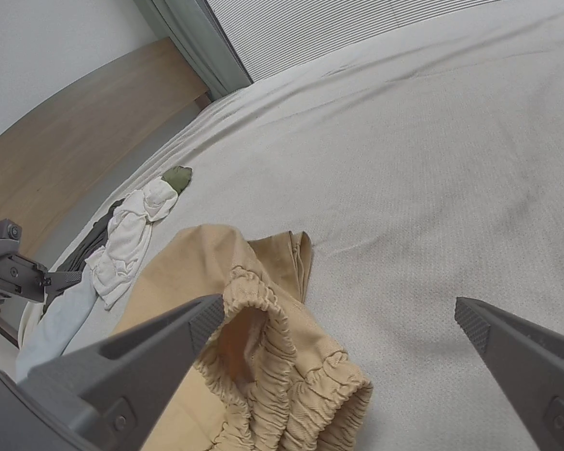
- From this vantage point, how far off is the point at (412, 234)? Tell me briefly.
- Depth: 159 mm.
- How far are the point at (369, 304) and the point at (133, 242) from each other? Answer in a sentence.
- I get 412 mm.
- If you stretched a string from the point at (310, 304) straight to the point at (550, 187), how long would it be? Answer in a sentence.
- I get 189 mm.
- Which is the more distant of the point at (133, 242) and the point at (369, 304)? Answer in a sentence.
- The point at (133, 242) is farther.
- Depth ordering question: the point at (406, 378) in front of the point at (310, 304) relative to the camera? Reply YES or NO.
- YES
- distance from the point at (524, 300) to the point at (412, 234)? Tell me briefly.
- Estimated: 84 mm.
